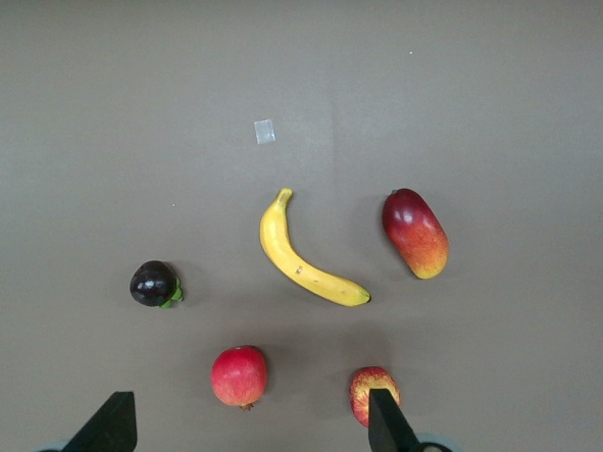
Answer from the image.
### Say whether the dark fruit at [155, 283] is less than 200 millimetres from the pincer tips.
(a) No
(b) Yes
(a)

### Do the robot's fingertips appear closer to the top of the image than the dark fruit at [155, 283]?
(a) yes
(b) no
(b)

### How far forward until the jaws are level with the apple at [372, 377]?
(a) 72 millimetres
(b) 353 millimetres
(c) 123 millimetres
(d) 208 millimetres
(b)

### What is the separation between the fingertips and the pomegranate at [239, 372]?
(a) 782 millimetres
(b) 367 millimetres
(b)

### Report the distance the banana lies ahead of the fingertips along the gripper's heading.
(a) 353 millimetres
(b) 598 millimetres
(a)

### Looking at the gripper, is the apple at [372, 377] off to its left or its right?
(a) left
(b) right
(b)

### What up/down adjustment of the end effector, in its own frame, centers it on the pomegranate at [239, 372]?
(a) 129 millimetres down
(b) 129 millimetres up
(a)

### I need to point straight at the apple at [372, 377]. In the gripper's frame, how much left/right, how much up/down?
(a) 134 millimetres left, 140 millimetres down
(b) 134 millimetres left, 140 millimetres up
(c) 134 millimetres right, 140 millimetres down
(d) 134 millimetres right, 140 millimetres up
(c)

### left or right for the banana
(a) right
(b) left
(a)

